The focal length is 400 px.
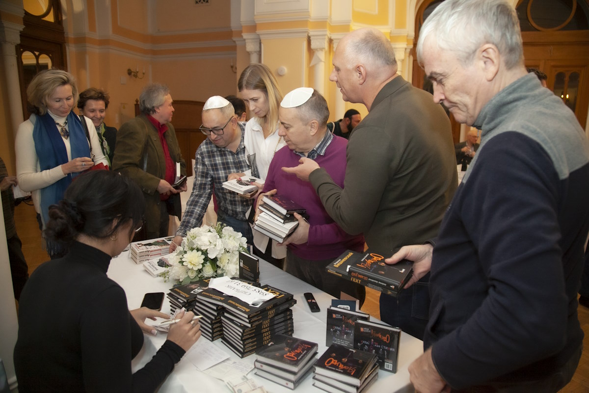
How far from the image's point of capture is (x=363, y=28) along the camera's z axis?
165 cm

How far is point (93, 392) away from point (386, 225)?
44.8 inches

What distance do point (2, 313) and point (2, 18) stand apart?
21.4 feet

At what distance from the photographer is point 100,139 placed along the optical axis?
355 centimetres

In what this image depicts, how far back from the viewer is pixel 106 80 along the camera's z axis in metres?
8.80

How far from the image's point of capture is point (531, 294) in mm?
756

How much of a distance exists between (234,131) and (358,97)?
3.78ft

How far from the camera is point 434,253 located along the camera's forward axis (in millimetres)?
1025

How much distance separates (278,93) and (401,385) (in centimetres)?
191

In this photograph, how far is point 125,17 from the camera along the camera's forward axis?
9094mm

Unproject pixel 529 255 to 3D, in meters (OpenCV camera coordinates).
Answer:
(0.44, 0.11, 0.75)

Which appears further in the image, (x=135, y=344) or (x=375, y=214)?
(x=375, y=214)

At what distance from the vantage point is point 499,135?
2.66 feet

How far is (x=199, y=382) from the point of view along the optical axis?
132 cm

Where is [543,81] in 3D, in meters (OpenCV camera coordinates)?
(1.87, -0.86, 3.00)

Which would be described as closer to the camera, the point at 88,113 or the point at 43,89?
the point at 43,89

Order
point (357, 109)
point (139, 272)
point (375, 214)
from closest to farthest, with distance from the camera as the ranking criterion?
1. point (375, 214)
2. point (139, 272)
3. point (357, 109)

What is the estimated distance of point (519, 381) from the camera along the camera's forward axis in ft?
3.13

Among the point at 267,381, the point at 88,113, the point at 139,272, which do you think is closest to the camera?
the point at 267,381

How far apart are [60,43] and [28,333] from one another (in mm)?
8797

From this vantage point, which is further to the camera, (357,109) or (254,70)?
(357,109)

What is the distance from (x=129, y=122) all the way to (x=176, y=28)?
25.2 feet

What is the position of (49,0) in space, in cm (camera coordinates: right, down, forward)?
(-486, -389, 793)
